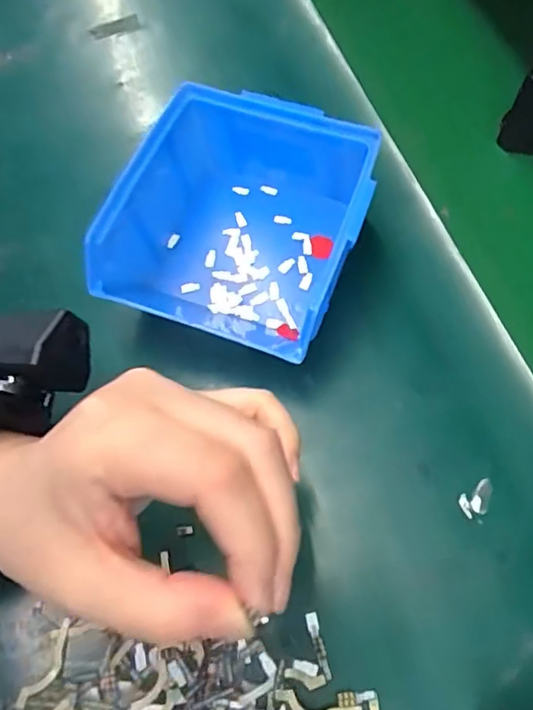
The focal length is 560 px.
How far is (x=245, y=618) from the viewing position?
160 mm

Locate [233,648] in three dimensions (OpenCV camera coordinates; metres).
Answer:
(-0.014, 0.131, 0.263)

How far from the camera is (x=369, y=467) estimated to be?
0.291 metres

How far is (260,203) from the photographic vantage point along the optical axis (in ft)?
1.173

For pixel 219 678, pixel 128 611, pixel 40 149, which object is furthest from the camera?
pixel 40 149

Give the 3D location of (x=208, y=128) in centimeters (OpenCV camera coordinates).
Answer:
(-3.4, -13.6, 33.3)

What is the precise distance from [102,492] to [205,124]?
239mm

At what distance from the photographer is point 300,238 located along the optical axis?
0.340 metres

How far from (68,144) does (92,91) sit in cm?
5.1

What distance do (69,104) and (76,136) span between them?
34 millimetres

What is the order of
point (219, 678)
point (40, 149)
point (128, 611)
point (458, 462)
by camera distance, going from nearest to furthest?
point (128, 611)
point (219, 678)
point (458, 462)
point (40, 149)

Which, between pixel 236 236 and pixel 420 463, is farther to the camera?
pixel 236 236

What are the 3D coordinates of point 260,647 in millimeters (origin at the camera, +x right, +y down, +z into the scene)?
(-2, 130, 262)

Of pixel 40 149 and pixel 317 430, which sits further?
pixel 40 149

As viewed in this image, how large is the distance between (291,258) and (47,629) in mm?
226

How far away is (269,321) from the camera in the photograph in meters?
0.327

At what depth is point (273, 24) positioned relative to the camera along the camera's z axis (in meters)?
0.430

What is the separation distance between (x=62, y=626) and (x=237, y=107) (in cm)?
27.8

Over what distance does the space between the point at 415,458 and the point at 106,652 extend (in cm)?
17.1

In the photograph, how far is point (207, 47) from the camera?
45.3 centimetres

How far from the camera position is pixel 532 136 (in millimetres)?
362

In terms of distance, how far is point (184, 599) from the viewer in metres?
0.164

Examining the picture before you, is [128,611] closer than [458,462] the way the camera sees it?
Yes
